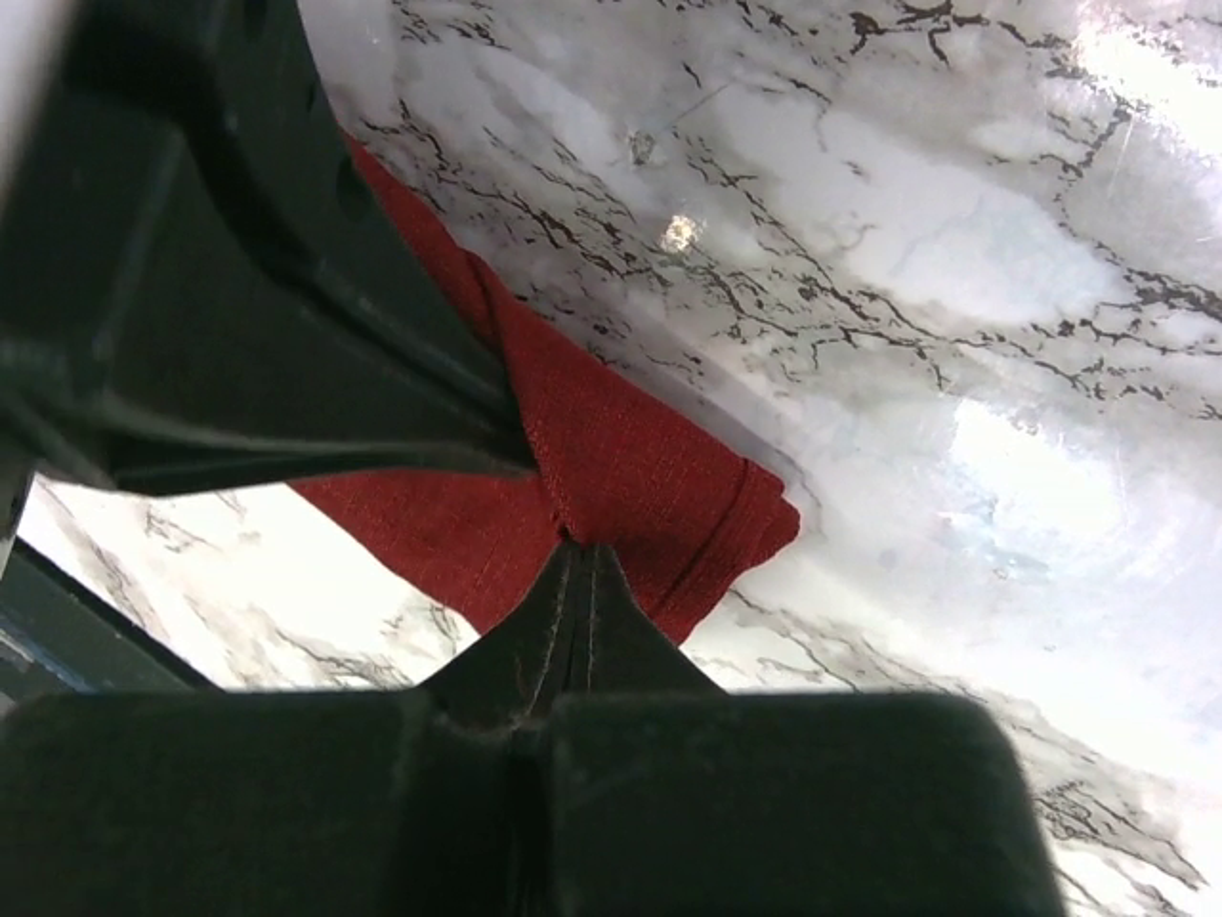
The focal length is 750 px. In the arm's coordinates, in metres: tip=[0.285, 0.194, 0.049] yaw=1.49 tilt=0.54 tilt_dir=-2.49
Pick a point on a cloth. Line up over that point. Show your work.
Cloth: pixel (634, 478)
Where the gripper would land: (645, 480)
Gap right in the image: about 0.008 m
Gap up in the image: about 0.017 m
Image right, in the arm's axes = (cos(yaw), sin(yaw)) = (cos(1.49), sin(1.49)) = (0.081, 0.997)
Image up, in the arm's axes = (-sin(yaw), cos(yaw)) = (-0.997, 0.081)
Move = gap right * image right + gap up * image up = 0.008 * (0.081, 0.997) + 0.017 * (-0.997, 0.081) = (-0.016, 0.009) m
New position = tip + move = (0.285, 0.194) + (-0.016, 0.009) = (0.269, 0.203) m
Distance to move = sqrt((-0.016)^2 + 0.009^2) = 0.018 m
Lined up to begin with (within 0.02 m)? 0.018 < 0.02, so yes
